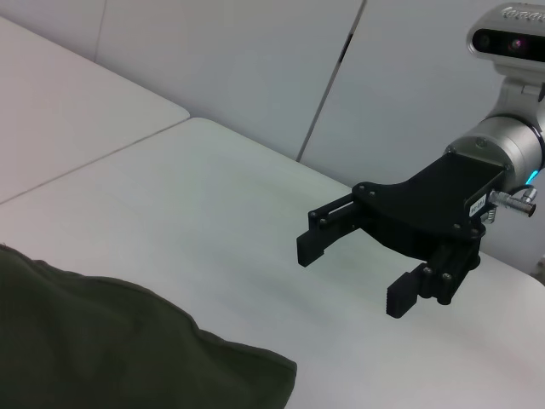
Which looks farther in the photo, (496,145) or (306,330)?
(306,330)

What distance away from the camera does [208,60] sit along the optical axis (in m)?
0.809

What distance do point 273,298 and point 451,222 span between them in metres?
0.233

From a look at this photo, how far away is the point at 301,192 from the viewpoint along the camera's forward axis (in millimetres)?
727

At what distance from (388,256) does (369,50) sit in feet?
0.932

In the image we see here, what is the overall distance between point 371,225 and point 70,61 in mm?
675

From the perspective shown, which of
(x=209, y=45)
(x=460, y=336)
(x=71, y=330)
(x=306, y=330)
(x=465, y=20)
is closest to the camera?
(x=71, y=330)

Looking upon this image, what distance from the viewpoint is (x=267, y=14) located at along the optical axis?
0.748m

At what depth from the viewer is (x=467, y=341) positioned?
0.558 meters

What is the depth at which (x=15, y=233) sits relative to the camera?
0.456m

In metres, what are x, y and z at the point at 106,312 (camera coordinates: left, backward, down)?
(0.117, -0.381, 0.076)

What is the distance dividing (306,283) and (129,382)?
0.779 feet

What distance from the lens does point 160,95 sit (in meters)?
0.864

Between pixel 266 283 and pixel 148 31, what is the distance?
502mm

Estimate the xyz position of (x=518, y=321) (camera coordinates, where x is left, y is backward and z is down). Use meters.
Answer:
(-0.303, -0.631, 0.137)

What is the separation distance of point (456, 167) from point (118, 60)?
65.8 cm

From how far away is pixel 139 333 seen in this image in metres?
0.377

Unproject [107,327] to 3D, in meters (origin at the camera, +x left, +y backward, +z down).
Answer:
(0.114, -0.374, 0.086)

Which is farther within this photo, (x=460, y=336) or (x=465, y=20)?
(x=465, y=20)

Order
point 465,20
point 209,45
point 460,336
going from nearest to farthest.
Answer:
point 460,336 < point 465,20 < point 209,45

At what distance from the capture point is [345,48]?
72.8 centimetres

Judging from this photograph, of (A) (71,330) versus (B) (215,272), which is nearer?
(A) (71,330)

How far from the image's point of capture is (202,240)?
54.5 centimetres
